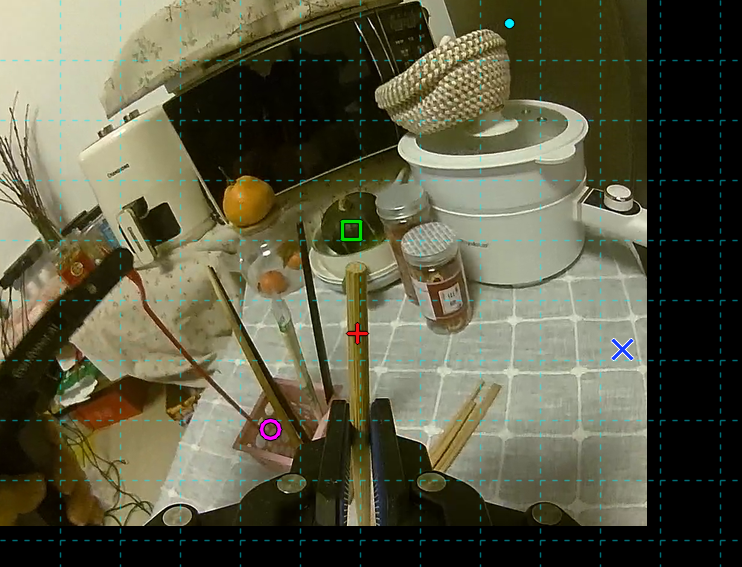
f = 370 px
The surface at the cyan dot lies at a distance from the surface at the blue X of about 24 in.
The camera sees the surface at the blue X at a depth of 11 in.
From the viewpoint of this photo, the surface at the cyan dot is 21 in away.
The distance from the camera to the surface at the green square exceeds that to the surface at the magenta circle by 8 in.
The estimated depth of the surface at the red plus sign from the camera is 4 in.
